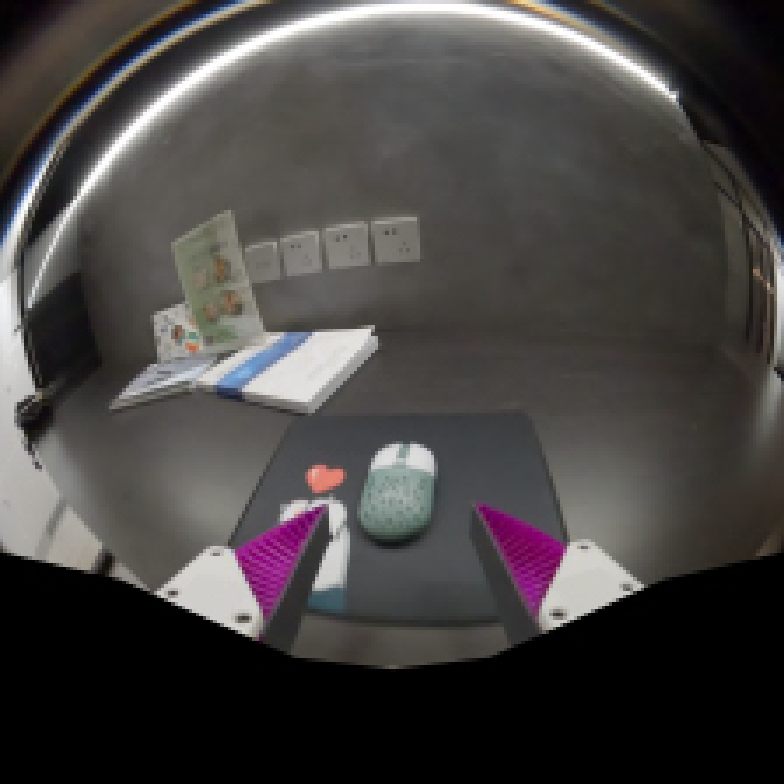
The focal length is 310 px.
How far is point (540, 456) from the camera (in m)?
0.293
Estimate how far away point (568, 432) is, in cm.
32.3
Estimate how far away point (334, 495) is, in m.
0.281
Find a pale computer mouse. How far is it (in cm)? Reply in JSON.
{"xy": [397, 505], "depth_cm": 22.9}
